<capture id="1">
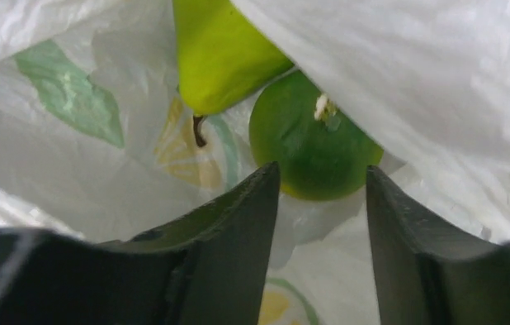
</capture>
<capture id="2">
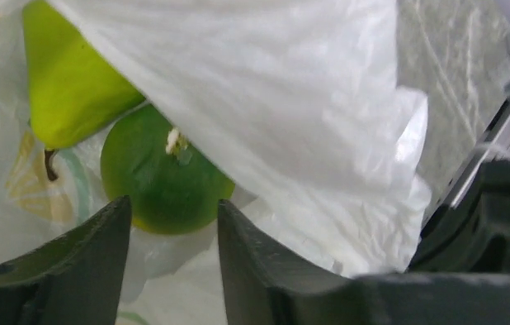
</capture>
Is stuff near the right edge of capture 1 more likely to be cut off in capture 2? No
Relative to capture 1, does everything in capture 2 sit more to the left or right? Left
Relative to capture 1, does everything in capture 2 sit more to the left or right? Left
